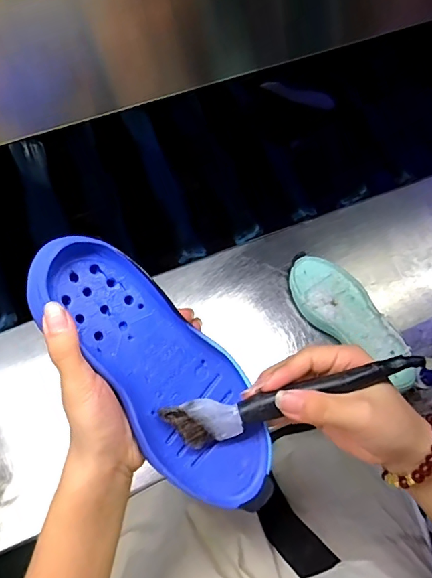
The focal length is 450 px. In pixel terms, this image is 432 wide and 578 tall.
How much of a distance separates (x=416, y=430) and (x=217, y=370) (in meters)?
0.14

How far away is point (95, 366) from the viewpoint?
0.924 ft

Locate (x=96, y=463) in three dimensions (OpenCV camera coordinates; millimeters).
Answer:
(-73, 107, 280)

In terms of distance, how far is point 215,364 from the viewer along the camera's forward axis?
32.8 centimetres

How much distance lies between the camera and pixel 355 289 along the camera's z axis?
585 mm

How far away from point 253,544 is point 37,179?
1.930 feet

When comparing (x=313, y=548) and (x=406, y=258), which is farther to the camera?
(x=406, y=258)

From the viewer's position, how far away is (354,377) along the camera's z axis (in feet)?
0.98

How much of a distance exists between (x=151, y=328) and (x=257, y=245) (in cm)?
33.8

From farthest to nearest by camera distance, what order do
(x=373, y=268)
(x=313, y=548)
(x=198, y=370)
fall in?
(x=373, y=268), (x=313, y=548), (x=198, y=370)

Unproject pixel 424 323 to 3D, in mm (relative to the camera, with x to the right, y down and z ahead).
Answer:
(274, 44, 597)

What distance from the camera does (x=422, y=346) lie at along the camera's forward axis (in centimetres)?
58.8

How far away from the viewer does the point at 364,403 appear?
29.0cm

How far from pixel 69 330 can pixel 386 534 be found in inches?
14.14

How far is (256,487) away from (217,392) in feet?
0.22

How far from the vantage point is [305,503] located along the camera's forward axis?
448 millimetres

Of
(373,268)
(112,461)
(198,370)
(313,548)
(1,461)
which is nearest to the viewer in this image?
(112,461)

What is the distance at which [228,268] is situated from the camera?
61.1cm

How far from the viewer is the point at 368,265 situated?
0.61 meters

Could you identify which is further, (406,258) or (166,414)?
(406,258)

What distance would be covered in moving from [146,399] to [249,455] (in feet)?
0.27

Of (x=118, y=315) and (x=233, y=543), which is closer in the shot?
(x=118, y=315)

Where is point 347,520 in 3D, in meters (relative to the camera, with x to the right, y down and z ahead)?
(0.124, 0.219, 0.439)
